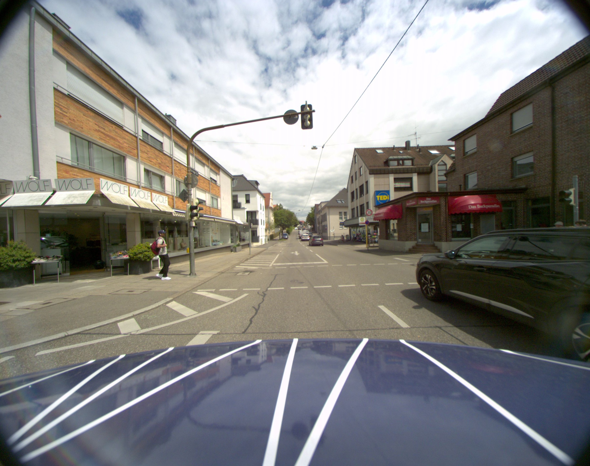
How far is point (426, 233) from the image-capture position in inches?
665

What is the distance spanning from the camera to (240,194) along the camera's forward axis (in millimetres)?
36130

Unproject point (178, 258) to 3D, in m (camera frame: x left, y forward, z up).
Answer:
(6.79, 11.99, -1.36)

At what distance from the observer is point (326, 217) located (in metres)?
52.5

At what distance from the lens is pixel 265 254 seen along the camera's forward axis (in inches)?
791

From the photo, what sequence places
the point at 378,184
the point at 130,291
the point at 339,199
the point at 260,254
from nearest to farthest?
the point at 130,291 < the point at 260,254 < the point at 378,184 < the point at 339,199

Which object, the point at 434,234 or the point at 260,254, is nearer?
the point at 434,234

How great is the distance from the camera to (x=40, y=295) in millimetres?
5951

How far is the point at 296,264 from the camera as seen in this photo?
11.9 meters

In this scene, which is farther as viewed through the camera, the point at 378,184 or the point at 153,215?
the point at 378,184

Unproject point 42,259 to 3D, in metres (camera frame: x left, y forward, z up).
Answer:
(9.14, 7.47, -0.88)

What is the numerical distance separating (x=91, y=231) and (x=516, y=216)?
29.1m

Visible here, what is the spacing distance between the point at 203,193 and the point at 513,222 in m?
24.5

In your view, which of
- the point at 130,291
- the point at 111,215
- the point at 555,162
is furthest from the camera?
the point at 555,162

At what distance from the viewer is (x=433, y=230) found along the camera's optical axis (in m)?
14.2

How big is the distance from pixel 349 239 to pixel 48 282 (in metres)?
41.0

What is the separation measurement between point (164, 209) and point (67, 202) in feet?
11.4

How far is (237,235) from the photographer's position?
23085 mm

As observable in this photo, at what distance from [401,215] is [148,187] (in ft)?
55.9

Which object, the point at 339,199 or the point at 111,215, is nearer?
the point at 111,215

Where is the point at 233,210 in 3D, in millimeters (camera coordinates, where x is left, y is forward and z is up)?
(8802, 28927, 3461)

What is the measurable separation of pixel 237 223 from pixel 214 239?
3529 mm

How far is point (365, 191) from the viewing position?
101 feet
